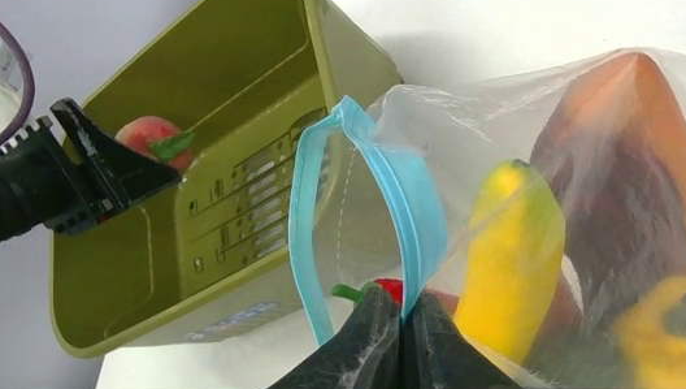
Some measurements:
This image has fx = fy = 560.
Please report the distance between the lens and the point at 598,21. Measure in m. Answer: 0.460 m
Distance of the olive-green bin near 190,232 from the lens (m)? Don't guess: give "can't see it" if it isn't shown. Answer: 0.698 m
